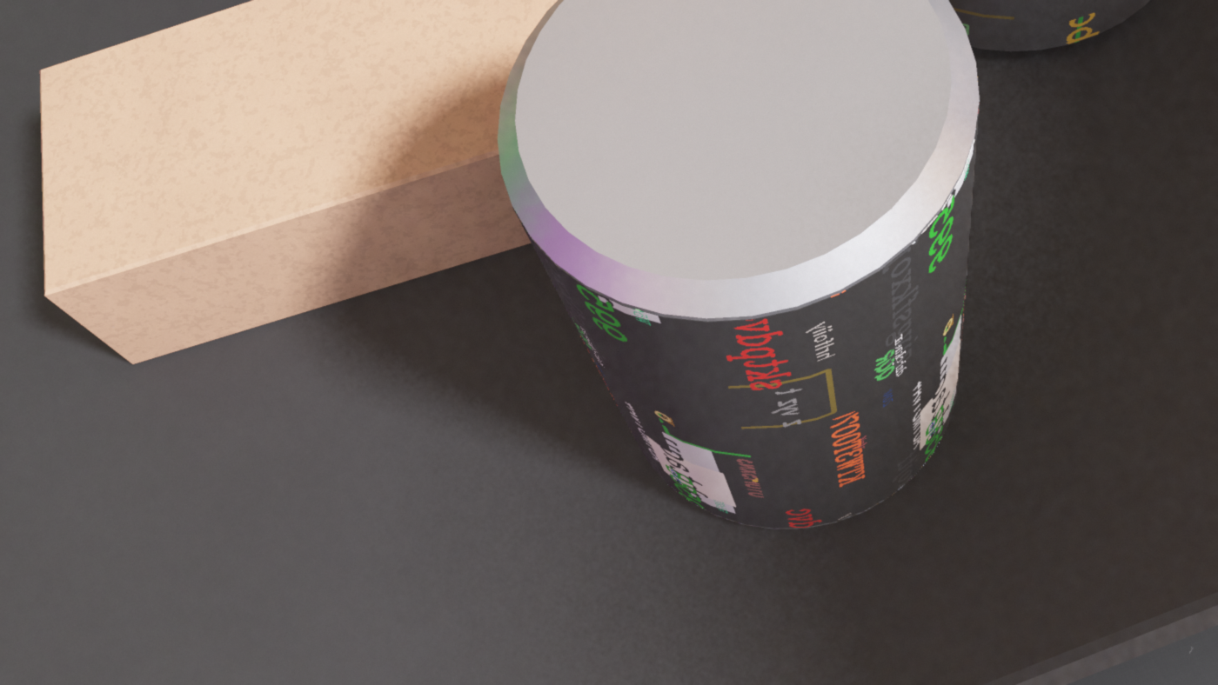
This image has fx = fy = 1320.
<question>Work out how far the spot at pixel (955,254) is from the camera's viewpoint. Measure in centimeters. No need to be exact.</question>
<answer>21 centimetres</answer>
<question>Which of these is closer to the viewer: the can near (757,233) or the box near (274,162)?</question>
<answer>the can</answer>
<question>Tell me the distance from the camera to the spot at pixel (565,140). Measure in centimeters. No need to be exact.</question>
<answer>20 centimetres</answer>
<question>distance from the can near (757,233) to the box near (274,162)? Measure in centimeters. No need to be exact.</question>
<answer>15 centimetres</answer>
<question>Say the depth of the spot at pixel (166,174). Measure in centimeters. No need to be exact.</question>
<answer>31 centimetres</answer>
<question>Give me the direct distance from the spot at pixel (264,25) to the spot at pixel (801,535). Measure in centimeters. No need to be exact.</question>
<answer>18 centimetres</answer>
